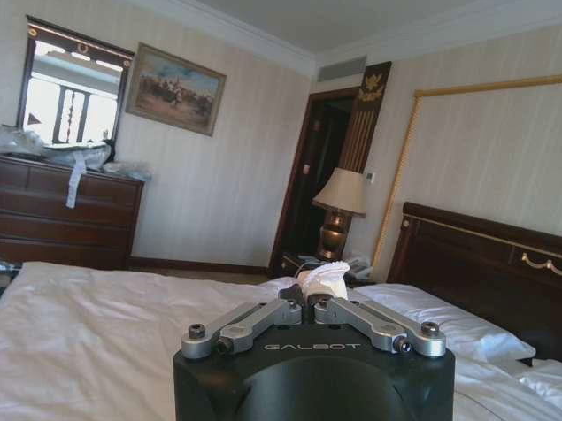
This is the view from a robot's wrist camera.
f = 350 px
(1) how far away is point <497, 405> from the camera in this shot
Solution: 99.5 cm.
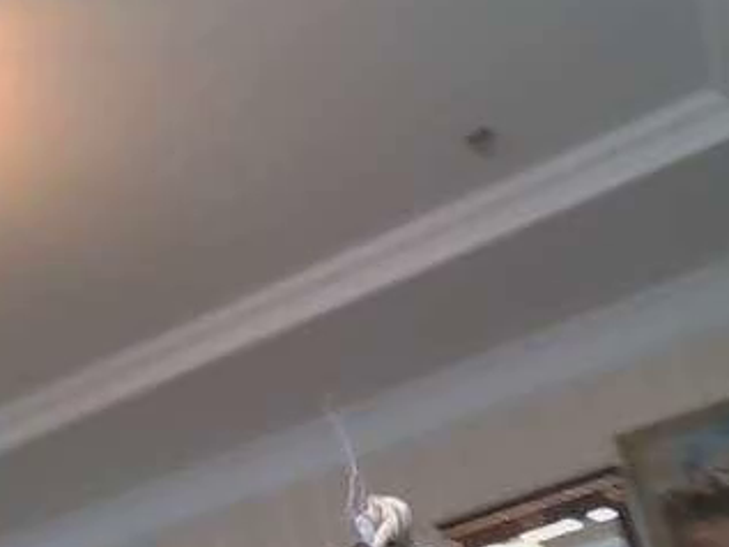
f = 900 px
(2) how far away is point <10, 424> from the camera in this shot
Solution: 338.5 cm.
